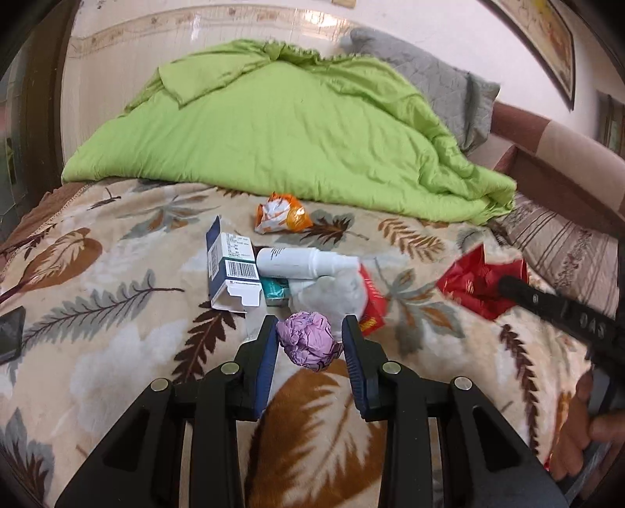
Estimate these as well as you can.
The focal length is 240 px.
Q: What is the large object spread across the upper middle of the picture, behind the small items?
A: A bright green quilt
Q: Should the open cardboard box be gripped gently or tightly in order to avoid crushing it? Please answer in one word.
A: Gently
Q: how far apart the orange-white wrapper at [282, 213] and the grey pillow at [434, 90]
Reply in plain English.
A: Roughly 803 mm in a straight line.
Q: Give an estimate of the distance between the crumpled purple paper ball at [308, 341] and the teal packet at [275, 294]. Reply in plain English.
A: Best guess: 133 mm.
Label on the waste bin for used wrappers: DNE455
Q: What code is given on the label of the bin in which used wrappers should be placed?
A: DNE455
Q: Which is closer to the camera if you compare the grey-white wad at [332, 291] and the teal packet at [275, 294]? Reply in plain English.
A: The grey-white wad, I think.
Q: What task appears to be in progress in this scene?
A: A gripper appears to be picking up a crumpled purple ball from among scattered items on a bed.
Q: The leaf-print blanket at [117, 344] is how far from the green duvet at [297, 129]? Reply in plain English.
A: That's roughly 510 mm.
